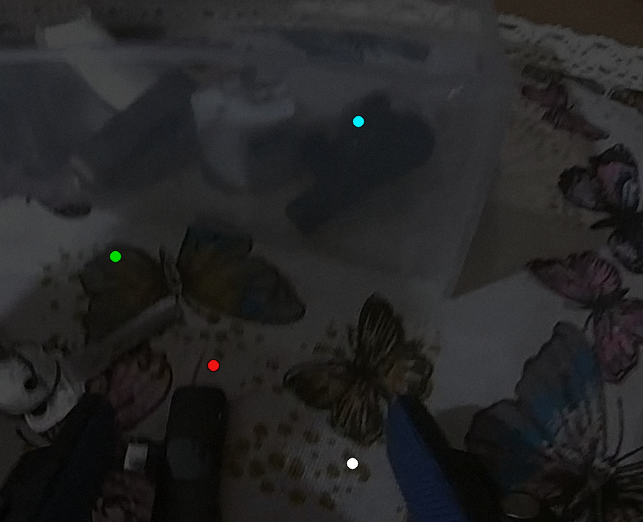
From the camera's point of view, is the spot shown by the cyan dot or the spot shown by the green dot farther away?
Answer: The spot shown by the green dot
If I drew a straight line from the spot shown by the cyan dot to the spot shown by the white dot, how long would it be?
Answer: 3.5in
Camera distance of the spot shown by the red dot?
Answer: 5.7in
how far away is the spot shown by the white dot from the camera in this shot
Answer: 5.0in
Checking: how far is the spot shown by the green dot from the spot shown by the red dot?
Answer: 2.3in
